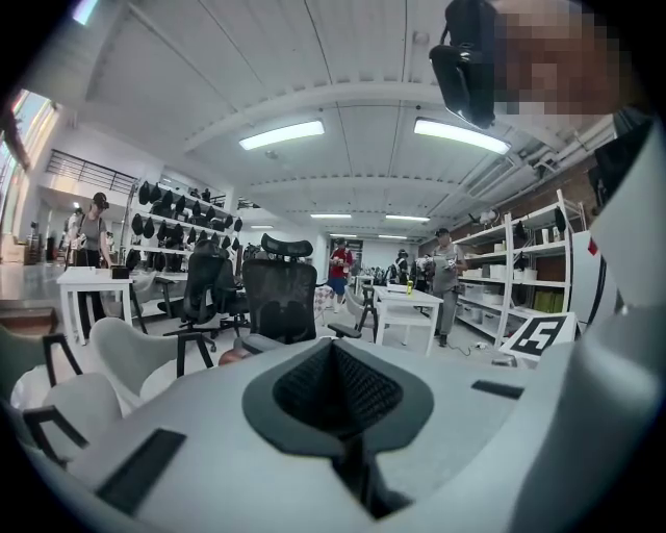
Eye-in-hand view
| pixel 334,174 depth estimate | 3062 mm. |
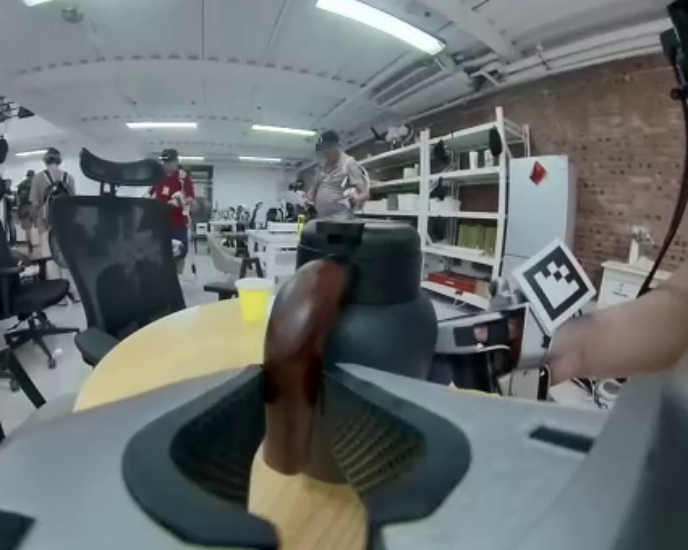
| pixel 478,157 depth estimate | 2332 mm. |
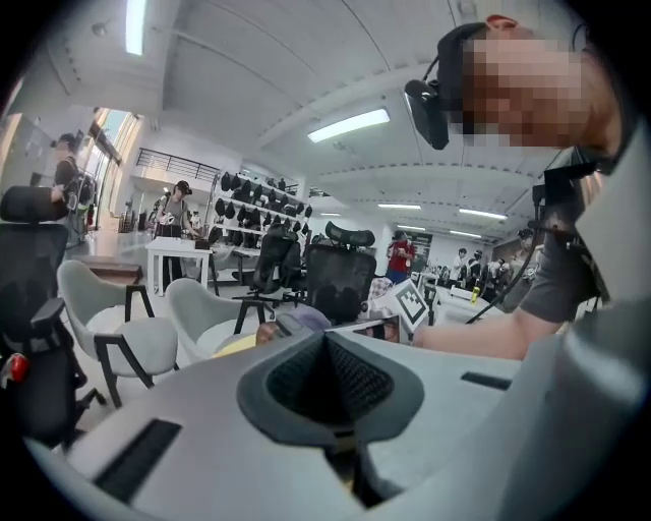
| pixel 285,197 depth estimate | 2868 mm. |
